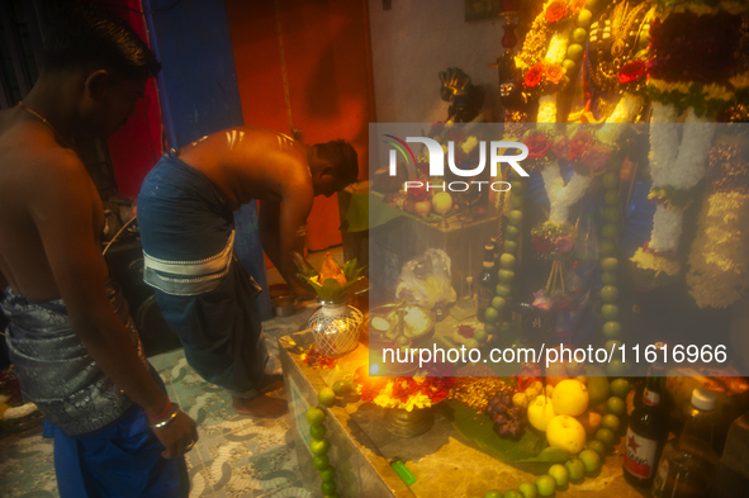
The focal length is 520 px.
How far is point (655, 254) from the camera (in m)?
1.342
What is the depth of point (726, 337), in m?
1.377
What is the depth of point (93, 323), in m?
0.999
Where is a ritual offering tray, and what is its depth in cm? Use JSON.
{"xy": [401, 325], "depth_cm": 157.7}
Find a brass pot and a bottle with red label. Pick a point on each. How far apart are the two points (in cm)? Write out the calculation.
Brass pot: at (408, 421), depth ≈ 130.0 cm
Bottle with red label: at (646, 430), depth ≈ 111.3 cm
Offset in the image plane ≈ 49.9 cm
Depth offset = 130.0 - 111.3 = 18.7 cm
Distance = √(offset in the image plane² + depth offset²) = √(49.9² + 18.7²) = 53.3 cm
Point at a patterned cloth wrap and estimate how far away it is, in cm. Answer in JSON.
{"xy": [202, 278], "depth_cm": 195.4}
